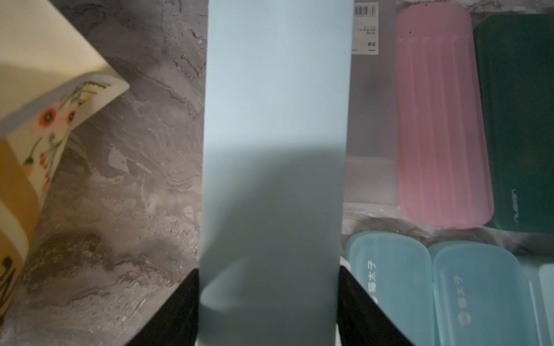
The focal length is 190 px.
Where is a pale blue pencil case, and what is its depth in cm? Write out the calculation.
Pixel: (275, 119)
Endpoints: (202, 170), (344, 175)
Size in the image = √((344 − 202)² + (175 − 170)²) = 142 px
True size ≈ 5.0 cm
Depth = focal length × true size ÷ size in the image = 190 × 5.0 ÷ 142 = 6.7 cm
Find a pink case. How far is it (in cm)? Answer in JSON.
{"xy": [440, 119], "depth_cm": 19.9}
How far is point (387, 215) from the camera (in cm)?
20.4
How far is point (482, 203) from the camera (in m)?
0.186
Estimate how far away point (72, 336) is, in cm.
21.2
